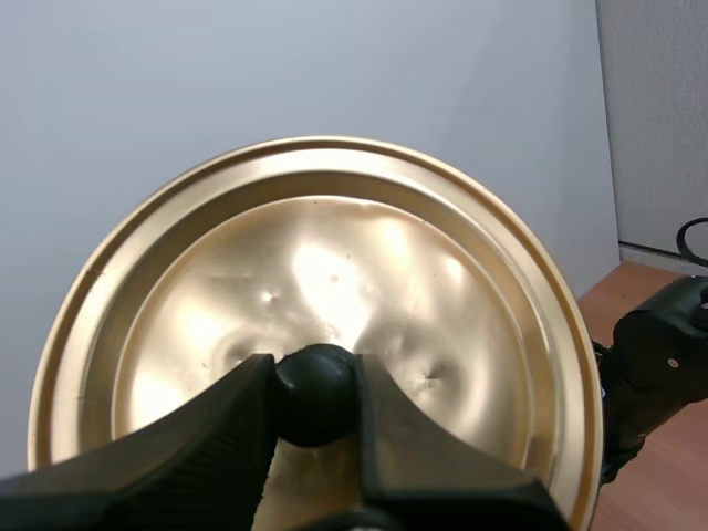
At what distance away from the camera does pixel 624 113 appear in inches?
25.57

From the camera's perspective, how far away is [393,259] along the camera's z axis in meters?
0.150

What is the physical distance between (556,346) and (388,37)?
41.5 centimetres

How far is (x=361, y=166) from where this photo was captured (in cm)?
15.0

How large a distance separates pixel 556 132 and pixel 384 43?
318mm

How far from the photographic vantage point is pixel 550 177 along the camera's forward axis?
647 mm

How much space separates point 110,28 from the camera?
32.5 centimetres

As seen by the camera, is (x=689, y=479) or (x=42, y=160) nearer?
(x=42, y=160)

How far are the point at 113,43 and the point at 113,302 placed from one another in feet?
0.937

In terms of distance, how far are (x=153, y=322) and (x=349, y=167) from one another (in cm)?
8.6

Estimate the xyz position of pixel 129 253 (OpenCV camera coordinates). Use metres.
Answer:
(-0.077, -0.004, 0.143)

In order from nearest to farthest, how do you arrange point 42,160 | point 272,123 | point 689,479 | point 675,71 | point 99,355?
point 99,355 → point 42,160 → point 272,123 → point 689,479 → point 675,71

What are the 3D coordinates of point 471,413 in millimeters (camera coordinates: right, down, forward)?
(36, 48, 139)

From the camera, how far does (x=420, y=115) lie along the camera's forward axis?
1.636 feet

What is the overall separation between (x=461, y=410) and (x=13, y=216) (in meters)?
0.361

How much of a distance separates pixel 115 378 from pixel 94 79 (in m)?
0.288

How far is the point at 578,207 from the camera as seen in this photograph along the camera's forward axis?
0.701 m

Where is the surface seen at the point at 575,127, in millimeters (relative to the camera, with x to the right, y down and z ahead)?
(323, -207, 646)

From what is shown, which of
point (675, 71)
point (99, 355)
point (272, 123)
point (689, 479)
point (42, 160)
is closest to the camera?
point (99, 355)

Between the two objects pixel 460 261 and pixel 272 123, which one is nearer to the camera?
pixel 460 261

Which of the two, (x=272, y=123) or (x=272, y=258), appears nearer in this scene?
(x=272, y=258)

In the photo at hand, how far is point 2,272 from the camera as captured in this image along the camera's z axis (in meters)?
0.331

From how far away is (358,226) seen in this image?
0.153m
